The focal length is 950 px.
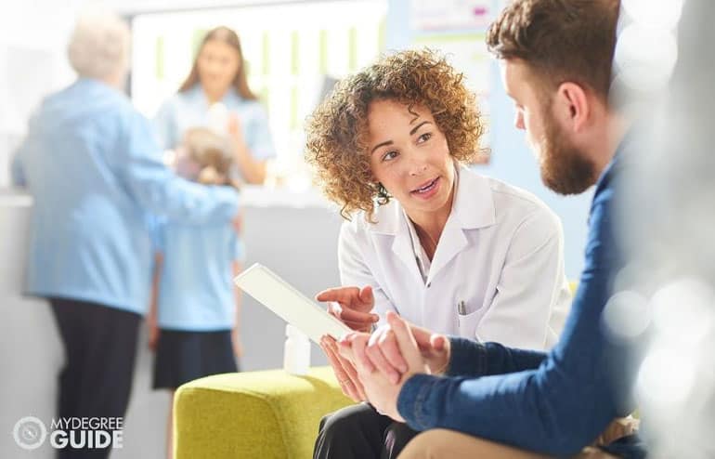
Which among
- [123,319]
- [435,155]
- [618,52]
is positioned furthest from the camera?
[123,319]

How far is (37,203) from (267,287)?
1.71 meters

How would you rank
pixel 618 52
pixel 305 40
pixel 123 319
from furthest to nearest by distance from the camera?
pixel 305 40 > pixel 123 319 > pixel 618 52

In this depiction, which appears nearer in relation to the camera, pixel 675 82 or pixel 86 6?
pixel 675 82

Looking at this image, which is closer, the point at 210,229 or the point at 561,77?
the point at 561,77

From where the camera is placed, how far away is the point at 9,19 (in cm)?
310

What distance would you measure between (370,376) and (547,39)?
1.44 feet

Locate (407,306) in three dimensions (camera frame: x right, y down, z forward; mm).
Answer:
(85, 131, 1615)

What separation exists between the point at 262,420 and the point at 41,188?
4.77ft

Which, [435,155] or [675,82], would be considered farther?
[435,155]

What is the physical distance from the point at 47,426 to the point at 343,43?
1.63 metres

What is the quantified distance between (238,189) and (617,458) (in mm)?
2101

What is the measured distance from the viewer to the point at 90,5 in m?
3.08

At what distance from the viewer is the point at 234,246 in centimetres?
294

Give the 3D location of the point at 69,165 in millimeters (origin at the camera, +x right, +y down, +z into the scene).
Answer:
(-813, -179, 2668)

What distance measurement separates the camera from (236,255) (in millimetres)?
2945

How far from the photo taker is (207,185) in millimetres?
2949

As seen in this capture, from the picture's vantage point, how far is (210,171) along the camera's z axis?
2980 millimetres

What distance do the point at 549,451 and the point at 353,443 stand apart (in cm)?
54

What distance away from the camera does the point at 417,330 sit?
1170 mm

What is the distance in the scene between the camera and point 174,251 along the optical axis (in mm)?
2854

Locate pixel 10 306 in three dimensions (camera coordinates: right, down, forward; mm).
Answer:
(-1010, 223, 2756)

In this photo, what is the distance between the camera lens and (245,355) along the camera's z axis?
302 centimetres
